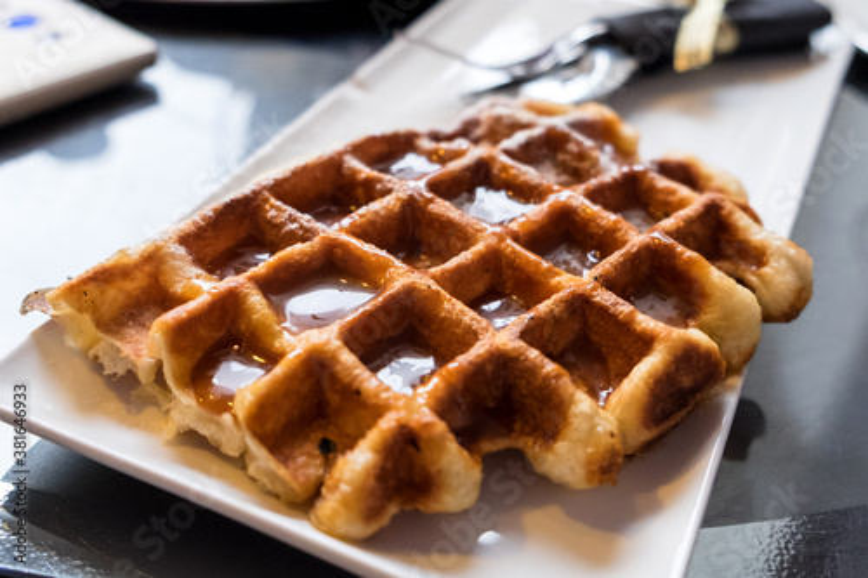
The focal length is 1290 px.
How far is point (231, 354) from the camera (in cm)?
21.6
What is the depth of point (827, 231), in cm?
29.0
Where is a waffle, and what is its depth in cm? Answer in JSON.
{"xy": [441, 308], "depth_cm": 21.7}
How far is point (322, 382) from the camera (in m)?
0.208
